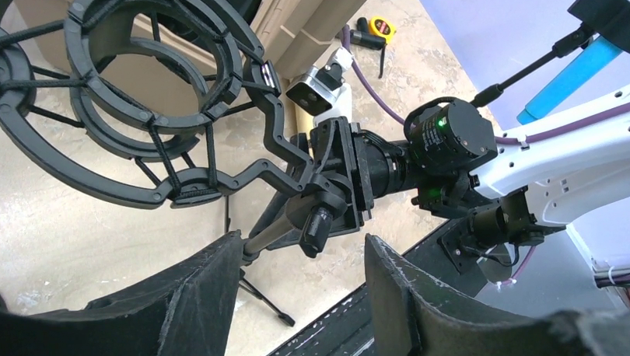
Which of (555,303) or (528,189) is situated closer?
(528,189)

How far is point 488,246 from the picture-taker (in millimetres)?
569

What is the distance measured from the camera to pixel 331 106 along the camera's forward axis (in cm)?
32.6

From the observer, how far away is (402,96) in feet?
2.169

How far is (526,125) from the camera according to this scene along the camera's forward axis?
328mm

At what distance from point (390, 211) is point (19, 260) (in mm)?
470

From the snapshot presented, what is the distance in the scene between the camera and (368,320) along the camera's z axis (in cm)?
45.6

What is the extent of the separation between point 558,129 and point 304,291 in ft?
1.105

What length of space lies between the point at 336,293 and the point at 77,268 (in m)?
0.304

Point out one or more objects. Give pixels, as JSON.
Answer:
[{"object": "mount", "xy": [318, 228]}]

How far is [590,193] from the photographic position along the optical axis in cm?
39.7

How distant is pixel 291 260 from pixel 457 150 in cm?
25.8

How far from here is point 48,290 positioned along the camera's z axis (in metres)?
0.330

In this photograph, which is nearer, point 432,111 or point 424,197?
point 424,197

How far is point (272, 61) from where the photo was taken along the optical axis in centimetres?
27.3

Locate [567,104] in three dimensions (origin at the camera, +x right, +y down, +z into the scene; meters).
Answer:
(0.516, -0.150, 0.667)

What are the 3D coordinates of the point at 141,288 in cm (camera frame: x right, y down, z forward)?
(-4.3, 2.8, 8.3)

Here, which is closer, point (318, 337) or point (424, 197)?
point (424, 197)
